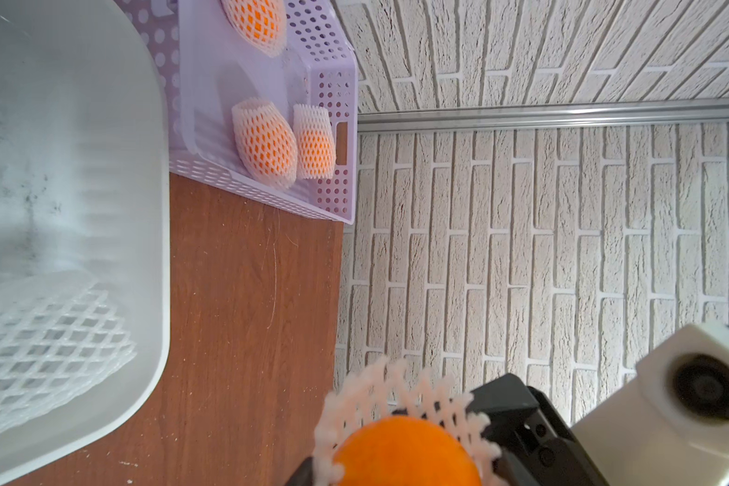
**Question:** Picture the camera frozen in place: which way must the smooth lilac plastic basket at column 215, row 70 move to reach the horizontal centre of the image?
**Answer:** right

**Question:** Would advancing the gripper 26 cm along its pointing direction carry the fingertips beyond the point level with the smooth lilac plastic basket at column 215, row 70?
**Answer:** no

